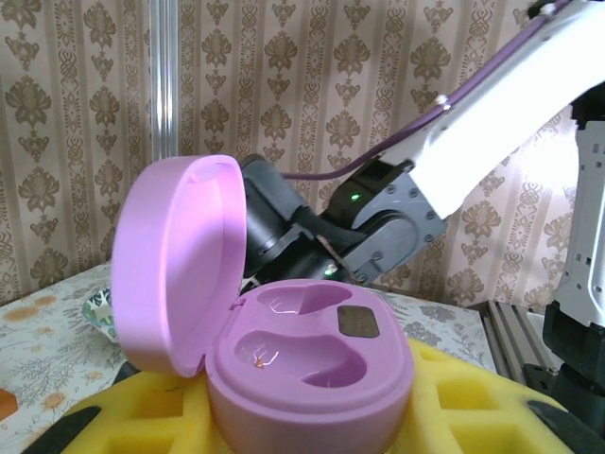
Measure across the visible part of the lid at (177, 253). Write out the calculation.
Physical span ≈ 3.6 cm
Endpoints: (173, 373), (182, 157)
Span in the image = √((182 - 173)² + (373 - 157)²) = 216 px
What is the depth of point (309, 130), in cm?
74.0
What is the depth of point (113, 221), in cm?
74.6
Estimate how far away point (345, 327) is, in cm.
7.6
